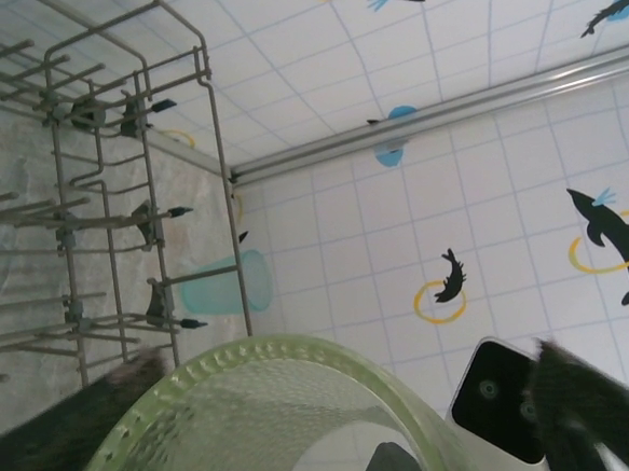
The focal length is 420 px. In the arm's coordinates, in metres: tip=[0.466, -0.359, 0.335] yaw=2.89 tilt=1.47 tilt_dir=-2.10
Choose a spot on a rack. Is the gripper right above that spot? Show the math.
Rack: at (115, 104)
Going straight down, the gripper lands: left of the image
Error right in the image: about 0.024 m
Error up in the image: about 0.331 m
Image right, in the arm's axes = (cos(yaw), sin(yaw)) = (cos(2.89), sin(2.89)) = (-0.969, 0.249)
Image up, in the arm's axes = (-sin(yaw), cos(yaw)) = (-0.249, -0.969)
Move = error right * image right + error up * image up = 0.024 * (-0.969, 0.249) + 0.331 * (-0.249, -0.969) = (-0.106, -0.315) m
Goal = tip + move = (0.466, -0.359) + (-0.106, -0.315) = (0.360, -0.674) m
Length of the move = sqrt((-0.106)^2 + (-0.315)^2) = 0.332 m
Lined up (within 0.02 m)? 0.332 >= 0.02, so no
